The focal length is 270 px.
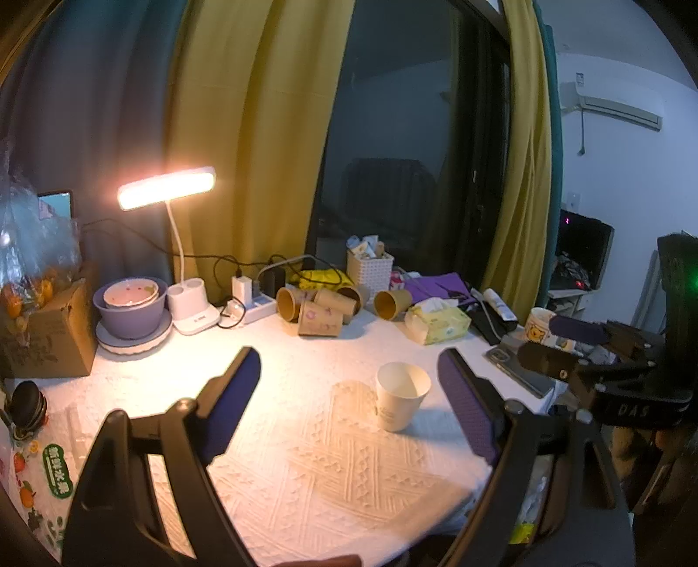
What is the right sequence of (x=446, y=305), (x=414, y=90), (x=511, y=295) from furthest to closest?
(x=511, y=295), (x=414, y=90), (x=446, y=305)

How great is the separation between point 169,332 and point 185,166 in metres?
0.313

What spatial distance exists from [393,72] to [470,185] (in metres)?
0.605

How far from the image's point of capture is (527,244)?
999mm

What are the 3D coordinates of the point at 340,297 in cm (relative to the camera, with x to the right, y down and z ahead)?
(-1.4, 3.3, 57.0)

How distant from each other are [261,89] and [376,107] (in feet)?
1.493

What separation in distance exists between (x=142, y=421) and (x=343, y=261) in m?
0.780

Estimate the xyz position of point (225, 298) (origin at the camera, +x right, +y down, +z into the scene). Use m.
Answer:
(-0.277, 0.037, 0.565)

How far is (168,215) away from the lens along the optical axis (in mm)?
413

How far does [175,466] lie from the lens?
1.82 inches

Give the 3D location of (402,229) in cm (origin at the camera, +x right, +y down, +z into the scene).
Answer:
(22.1, -20.9, 102.1)

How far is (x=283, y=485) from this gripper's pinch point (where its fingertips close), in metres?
0.224

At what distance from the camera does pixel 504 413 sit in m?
0.070

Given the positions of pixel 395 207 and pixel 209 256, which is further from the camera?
pixel 395 207

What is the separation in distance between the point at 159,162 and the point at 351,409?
53.1 cm

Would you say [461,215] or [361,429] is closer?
[361,429]

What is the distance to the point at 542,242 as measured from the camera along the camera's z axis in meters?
0.973

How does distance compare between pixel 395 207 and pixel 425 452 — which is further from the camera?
pixel 395 207

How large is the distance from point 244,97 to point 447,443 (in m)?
0.703

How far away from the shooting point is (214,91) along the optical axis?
1.173 ft

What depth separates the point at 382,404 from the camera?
11.96 inches

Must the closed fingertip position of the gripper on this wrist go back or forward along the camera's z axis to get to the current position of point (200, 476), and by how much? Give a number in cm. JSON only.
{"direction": "back", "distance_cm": 8.5}

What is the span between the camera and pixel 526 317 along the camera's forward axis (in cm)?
104.4

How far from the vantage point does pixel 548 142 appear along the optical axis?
84.6 cm

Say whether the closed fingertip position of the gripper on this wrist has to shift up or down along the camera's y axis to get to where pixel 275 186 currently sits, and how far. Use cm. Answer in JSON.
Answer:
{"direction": "up", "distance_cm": 23.9}

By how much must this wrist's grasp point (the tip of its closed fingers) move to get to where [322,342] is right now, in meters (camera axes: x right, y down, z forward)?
(-0.048, 0.083, 0.382)

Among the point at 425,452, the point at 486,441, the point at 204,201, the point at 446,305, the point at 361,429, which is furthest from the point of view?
the point at 446,305
